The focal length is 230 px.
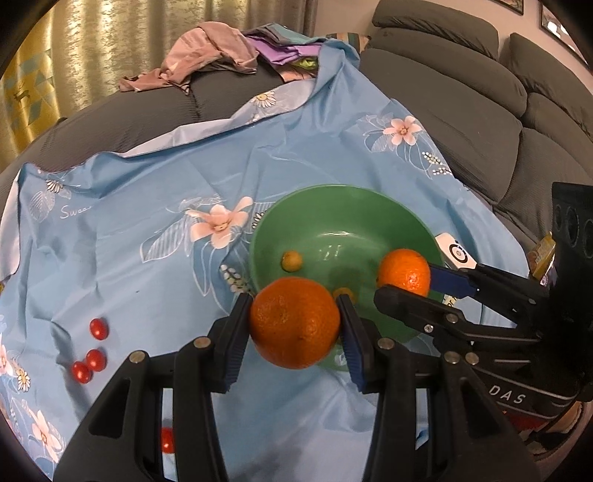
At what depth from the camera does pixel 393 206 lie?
26.9 centimetres

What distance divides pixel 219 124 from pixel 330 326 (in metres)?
0.53

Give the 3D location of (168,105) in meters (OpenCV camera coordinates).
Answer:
(-0.314, -0.333, 0.415)

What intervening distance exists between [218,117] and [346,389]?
2.003 feet

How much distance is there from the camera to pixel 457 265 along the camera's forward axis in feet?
0.96

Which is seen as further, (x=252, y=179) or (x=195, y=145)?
(x=195, y=145)

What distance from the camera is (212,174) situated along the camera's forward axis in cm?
40.4

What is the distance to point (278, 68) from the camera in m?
0.53

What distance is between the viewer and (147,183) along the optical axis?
15.48 inches

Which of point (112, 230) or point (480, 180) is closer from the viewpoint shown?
point (112, 230)

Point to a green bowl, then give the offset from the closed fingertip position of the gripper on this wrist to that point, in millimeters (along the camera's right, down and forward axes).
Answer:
[333,207], offset (48, -80, 164)

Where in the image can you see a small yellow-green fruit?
[291,261]

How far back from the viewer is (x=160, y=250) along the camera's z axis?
0.27 m

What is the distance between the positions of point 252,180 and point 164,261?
193 mm

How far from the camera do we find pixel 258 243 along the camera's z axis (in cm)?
22.4

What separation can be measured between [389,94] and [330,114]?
0.723 feet

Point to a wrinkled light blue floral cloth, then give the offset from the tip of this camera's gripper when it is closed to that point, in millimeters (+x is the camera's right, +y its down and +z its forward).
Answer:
(148, 289), offset (-197, 28, 120)

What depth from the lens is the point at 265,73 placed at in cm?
52.9

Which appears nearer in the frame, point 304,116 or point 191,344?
point 191,344

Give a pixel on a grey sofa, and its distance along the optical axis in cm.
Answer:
(463, 122), 49.7 cm

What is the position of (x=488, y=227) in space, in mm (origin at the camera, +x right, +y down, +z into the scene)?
(456, -34, 399)
